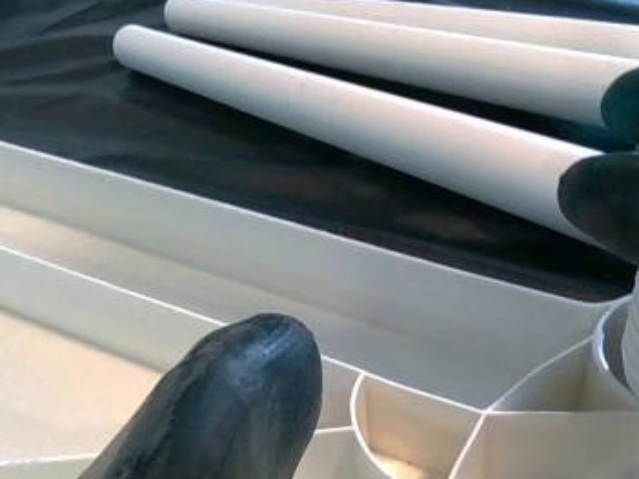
Query: I'd like to know which is nearer the camera: the ribbed white tabletop @ 60,377 or the spot at 525,30. Answer in a sentence.
Result: In this photo, of the ribbed white tabletop @ 60,377 and the spot at 525,30, the one closer to the camera is the ribbed white tabletop @ 60,377.
Query: I'd like to know which is nearer the camera: the spot at 388,387 or the spot at 159,432. Answer in a sentence.
Result: In this photo, of the spot at 388,387 and the spot at 159,432, the one closer to the camera is the spot at 159,432.
